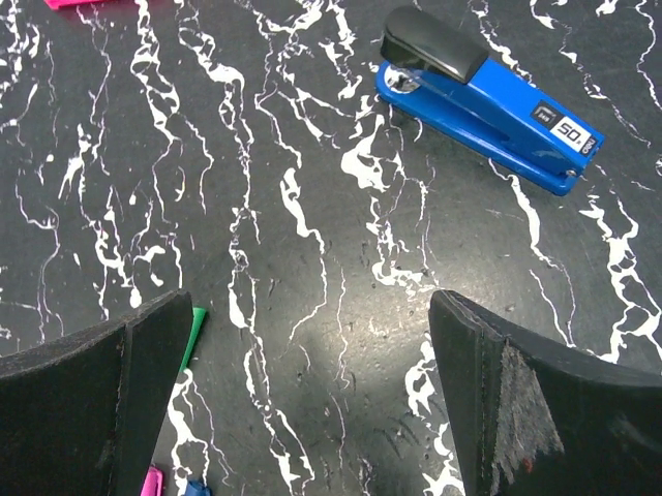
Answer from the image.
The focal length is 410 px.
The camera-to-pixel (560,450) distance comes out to 7 centimeters.
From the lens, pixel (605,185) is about 25 centimeters away.
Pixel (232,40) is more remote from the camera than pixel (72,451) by 25 centimeters.
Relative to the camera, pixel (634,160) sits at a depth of 25 centimeters.
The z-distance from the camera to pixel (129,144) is 32 centimeters.
